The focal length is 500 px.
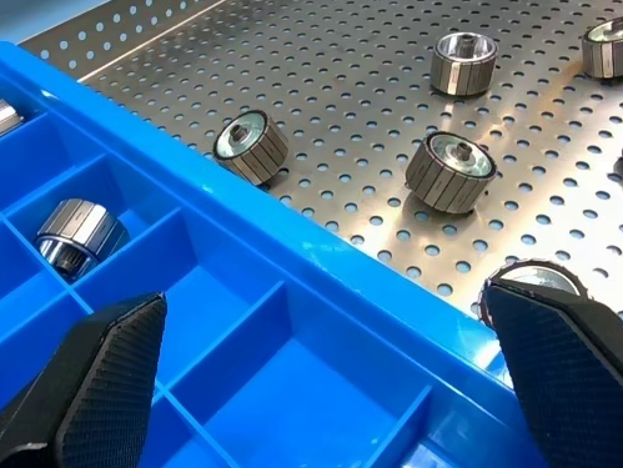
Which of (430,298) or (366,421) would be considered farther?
(366,421)

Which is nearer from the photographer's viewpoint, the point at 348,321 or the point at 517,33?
the point at 348,321

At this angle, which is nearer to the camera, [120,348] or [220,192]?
[120,348]

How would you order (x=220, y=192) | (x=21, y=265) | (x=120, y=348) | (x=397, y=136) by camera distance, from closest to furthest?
(x=120, y=348) → (x=220, y=192) → (x=21, y=265) → (x=397, y=136)

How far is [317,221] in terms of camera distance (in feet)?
0.788

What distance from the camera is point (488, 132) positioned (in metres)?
0.281

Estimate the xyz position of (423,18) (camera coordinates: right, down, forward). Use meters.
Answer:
(0.084, -0.163, 0.373)

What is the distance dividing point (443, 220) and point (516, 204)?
37 mm

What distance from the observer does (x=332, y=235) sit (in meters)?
0.150

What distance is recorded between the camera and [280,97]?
0.317 metres

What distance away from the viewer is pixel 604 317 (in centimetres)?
7.9

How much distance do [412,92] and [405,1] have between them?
0.416 ft

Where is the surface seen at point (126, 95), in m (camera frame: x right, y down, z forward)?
(-0.133, -0.099, 0.343)

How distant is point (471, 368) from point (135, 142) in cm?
14.5

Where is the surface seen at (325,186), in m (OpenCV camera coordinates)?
(0.007, -0.024, 0.257)

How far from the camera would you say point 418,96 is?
1.013 feet

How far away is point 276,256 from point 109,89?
26.9 centimetres

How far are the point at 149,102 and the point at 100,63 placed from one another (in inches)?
3.28

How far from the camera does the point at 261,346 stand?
170 millimetres

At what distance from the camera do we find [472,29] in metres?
0.357

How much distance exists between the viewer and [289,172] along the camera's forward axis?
0.876 ft

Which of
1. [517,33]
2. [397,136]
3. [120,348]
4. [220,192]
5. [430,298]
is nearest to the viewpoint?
[120,348]

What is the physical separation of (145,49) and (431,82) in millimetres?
232
